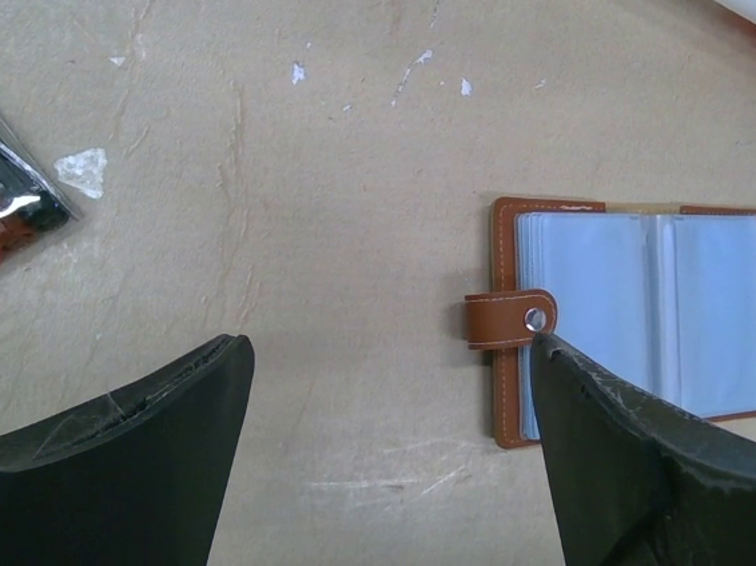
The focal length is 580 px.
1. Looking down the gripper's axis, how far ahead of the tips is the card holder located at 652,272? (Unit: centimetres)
Around 8.5 centimetres
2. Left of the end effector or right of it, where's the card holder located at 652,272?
Right
